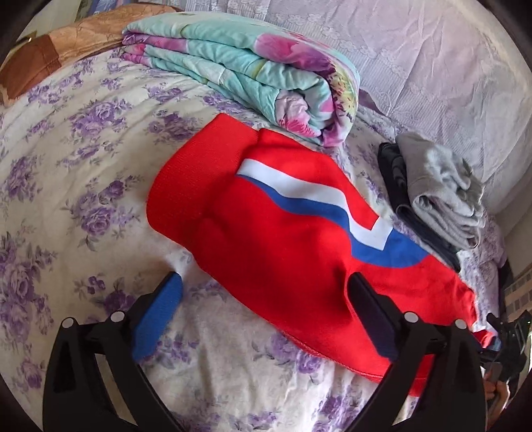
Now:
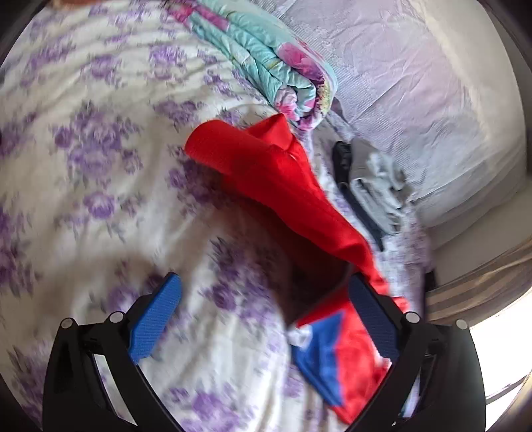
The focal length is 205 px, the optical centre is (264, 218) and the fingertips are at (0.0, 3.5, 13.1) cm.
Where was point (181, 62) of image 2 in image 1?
[120, 116]
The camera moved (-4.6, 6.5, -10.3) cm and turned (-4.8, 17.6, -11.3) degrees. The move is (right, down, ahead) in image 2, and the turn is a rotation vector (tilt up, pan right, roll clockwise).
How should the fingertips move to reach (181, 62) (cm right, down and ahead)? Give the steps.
Match in image 1: (120, 116)
Lens distortion: too large to triangulate
Estimated depth ≈ 18.9 cm
Right of the camera ≈ -10.6 cm
Down from the camera ≈ -20.0 cm
Offset = (right, down, depth) − fingertips = (-10.6, -20.0, 18.9) − (0.0, 3.5, 13.1) = (-10.6, -23.5, 5.8) cm
Would closing now pinch that exact spot? no
